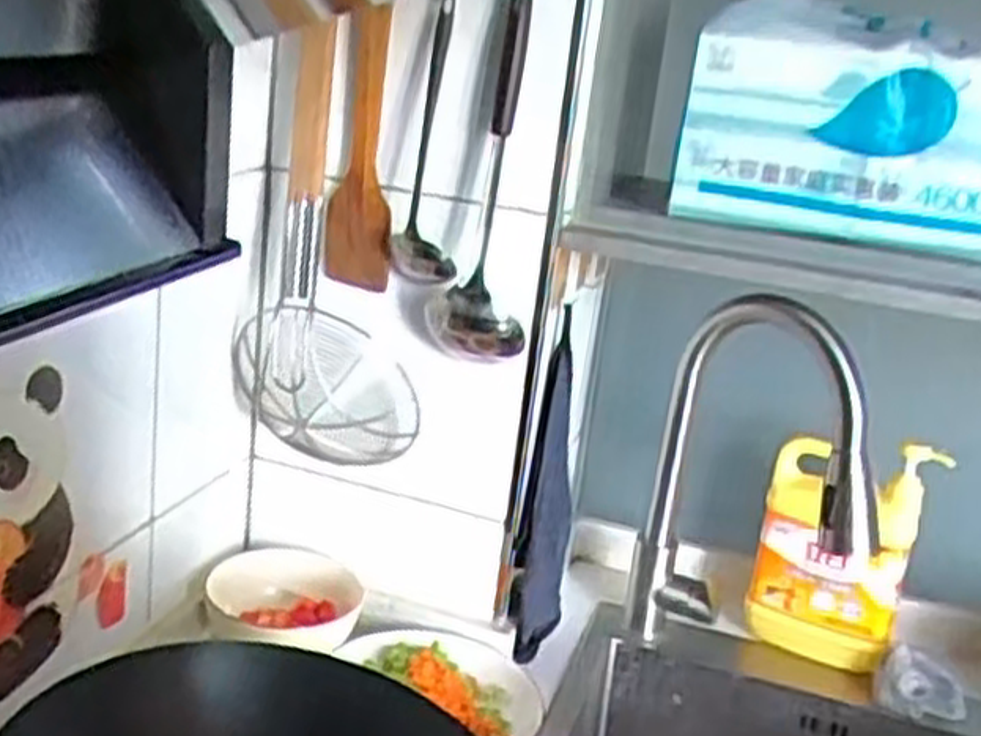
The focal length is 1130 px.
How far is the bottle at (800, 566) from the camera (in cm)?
121.7
